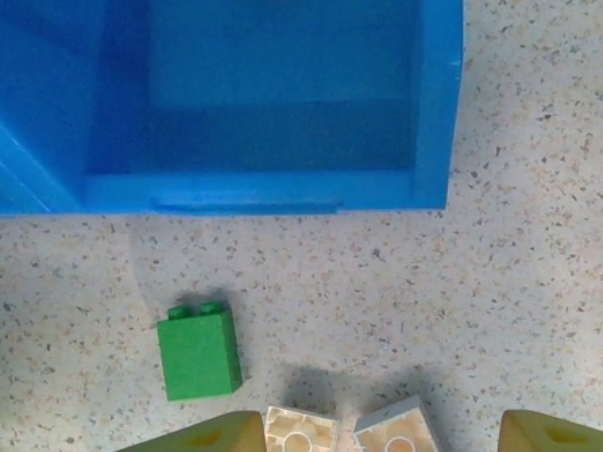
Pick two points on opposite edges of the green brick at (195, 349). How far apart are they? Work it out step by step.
Actual size ≈ 3.5 cm
Opposite edges: (160, 355), (236, 344)
Size in pixels = √((236 − 160)² + (355 − 344)²) = 77 px
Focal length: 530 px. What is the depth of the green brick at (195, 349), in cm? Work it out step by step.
Depth = focal length × actual size / size in pixels = 530 × 3.5 / 77 = 24.1 cm
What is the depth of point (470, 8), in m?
0.248
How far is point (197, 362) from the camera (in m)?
0.243
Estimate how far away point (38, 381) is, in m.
0.264
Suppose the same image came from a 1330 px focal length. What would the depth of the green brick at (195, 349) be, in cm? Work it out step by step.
Depth = focal length × actual size / size in pixels = 1330 × 3.5 / 77 = 60.5 cm
